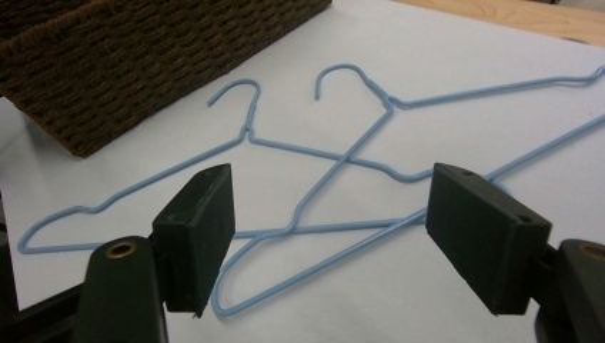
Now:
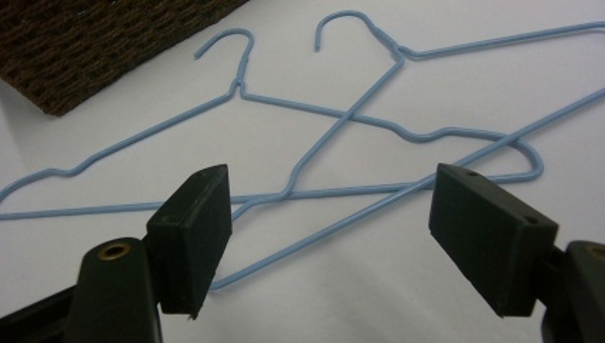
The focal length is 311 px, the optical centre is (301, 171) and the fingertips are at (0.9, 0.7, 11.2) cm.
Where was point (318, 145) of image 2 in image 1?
[319, 185]
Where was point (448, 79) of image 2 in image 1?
[433, 125]
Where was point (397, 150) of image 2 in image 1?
[388, 189]
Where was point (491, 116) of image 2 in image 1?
[470, 158]
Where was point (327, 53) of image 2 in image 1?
[326, 102]
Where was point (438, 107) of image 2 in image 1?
[424, 151]
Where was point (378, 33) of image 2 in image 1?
[371, 84]
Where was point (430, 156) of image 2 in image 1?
[417, 194]
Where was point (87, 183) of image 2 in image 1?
[109, 220]
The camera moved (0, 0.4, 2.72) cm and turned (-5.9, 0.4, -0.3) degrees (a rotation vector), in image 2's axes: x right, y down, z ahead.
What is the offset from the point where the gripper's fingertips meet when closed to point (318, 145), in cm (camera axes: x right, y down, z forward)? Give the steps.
Same point in image 1: (319, 185)
Lens distortion: small
Without the rotation = (319, 185) rotated by (5.9, -0.4, 0.3) degrees = (317, 153)
Disparity in y = 153 - 145 = 8 px, too small to triangulate
Estimated depth ≈ 21.7 cm
Right of the camera = (x - centre x) * depth / focal length = (318 - 301) * 21.7 / 311 = 1.2 cm
Down from the camera = (y - centre y) * depth / focal length = (145 - 171) * 21.7 / 311 = -1.8 cm
From the fingertips = (right, down, depth) - fingertips = (1.2, -1.8, 21.7) - (0.9, 0.7, 11.2) = (0.3, -2.5, 10.5) cm
Would closing now pinch that exact spot? no
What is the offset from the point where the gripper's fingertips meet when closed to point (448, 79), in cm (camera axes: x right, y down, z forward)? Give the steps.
Same point in image 1: (433, 125)
Lens distortion: small
Without the rotation = (433, 125) rotated by (5.9, -0.4, 0.3) degrees = (433, 93)
Disparity in x = 433 - 448 = -15 px
Pixels from centre = 433 - 301 = 132 px
Depth = (focal length * move right - pixels from centre * move ahead) / disparity = (311 * 0 - 132 * 2.72) / (-15) = (0 - 359.04) / (-15) = -359.04 / (-15) = 23.9 cm
Right of the camera = (x - centre x) * depth / focal length = (448 - 301) * 23.9 / 311 = 11.3 cm
Down from the camera = (y - centre y) * depth / focal length = (79 - 171) * 23.9 / 311 = -7.1 cm
From the fingertips = (right, down, depth) - fingertips = (11.3, -7.1, 23.9) - (0.9, 0.7, 11.2) = (10.4, -7.8, 12.7) cm
Would closing now pinch that exact spot? no
